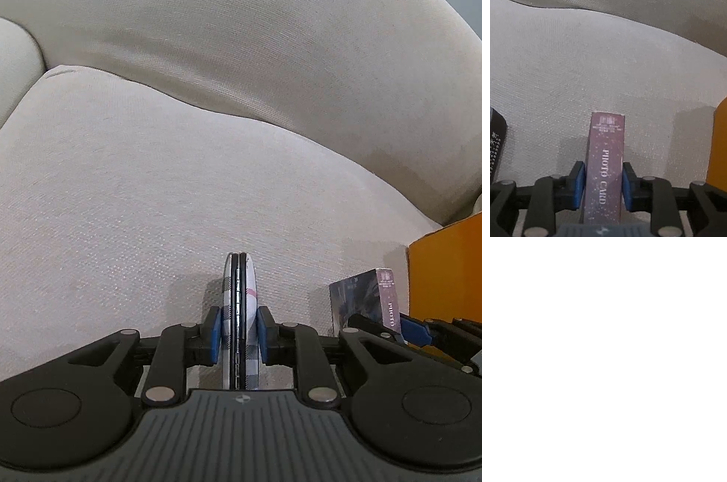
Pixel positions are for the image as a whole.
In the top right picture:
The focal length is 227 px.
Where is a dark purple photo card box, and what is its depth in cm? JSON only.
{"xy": [605, 163], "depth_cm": 12.2}
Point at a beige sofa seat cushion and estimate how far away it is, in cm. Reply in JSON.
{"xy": [547, 60], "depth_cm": 22.0}
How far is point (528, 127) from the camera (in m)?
0.191
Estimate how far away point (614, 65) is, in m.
0.225
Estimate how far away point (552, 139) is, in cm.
18.9
